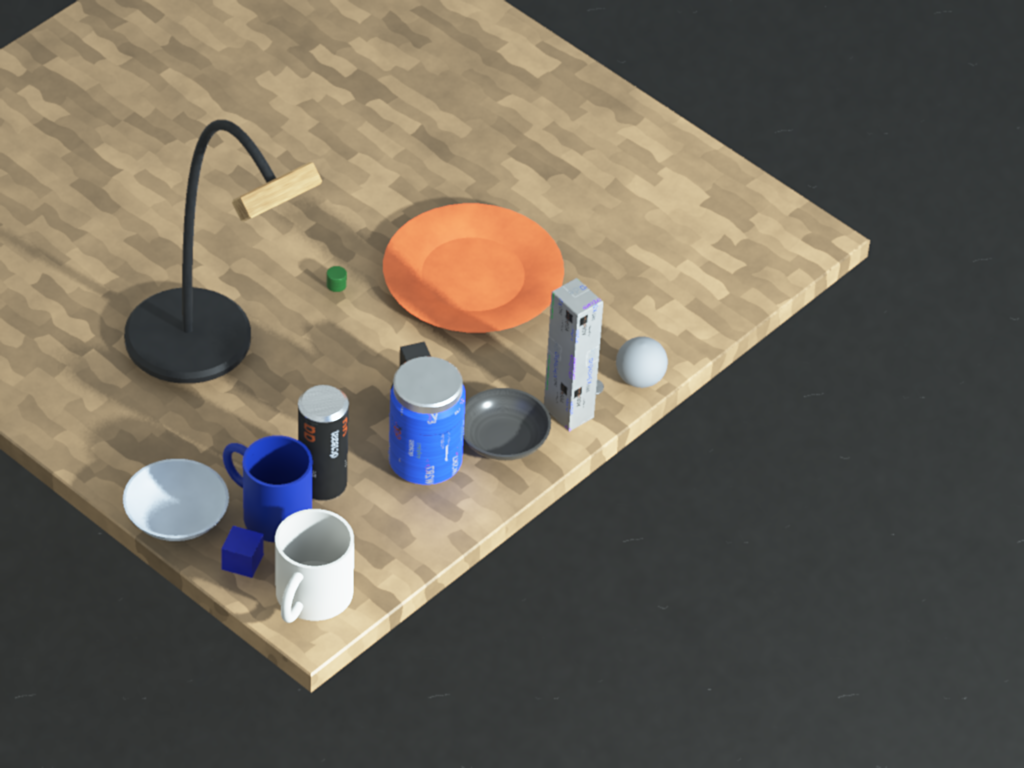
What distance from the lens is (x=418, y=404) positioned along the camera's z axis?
4237mm

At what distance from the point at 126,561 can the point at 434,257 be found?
82.7 centimetres

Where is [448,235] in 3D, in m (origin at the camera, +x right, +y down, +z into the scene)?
(-0.073, -0.170, 4.581)

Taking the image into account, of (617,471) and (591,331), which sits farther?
(617,471)

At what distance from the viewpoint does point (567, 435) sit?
4387mm

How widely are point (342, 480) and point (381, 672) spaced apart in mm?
814

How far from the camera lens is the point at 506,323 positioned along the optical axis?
4479 millimetres

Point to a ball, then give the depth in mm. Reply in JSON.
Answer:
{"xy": [641, 362], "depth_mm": 4399}

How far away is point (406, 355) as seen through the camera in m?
4.366

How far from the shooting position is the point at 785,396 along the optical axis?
17.778 ft

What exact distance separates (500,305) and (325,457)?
1.181 feet

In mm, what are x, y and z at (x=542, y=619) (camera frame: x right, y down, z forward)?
(39, 301, 5136)

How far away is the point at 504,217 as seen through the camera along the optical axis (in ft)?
15.074

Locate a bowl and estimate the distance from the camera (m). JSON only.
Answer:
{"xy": [176, 499], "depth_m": 4.295}

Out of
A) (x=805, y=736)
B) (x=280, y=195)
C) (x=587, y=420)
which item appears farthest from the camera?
(x=805, y=736)

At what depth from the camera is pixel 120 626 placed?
200.77 inches

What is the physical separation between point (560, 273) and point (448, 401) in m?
0.348

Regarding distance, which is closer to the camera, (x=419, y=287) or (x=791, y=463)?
(x=419, y=287)

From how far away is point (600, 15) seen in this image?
19.448 feet
